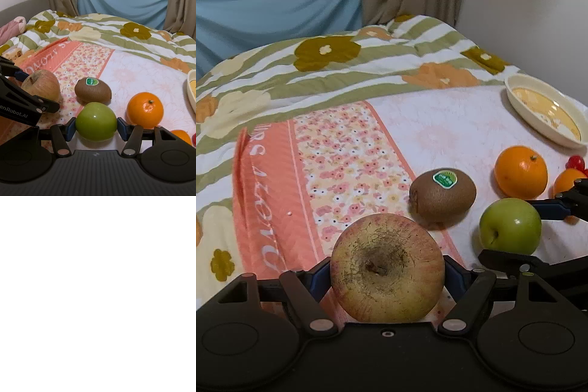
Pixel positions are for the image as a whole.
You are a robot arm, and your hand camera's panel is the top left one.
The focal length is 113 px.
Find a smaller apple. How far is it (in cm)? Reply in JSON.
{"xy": [96, 121], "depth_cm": 11.5}
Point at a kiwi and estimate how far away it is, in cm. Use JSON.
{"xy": [93, 91], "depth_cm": 18.1}
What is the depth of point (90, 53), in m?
0.307
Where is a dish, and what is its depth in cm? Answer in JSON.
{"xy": [190, 93], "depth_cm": 17.8}
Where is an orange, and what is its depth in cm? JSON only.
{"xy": [145, 110], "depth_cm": 14.6}
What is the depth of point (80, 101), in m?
0.208
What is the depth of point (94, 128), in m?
0.114
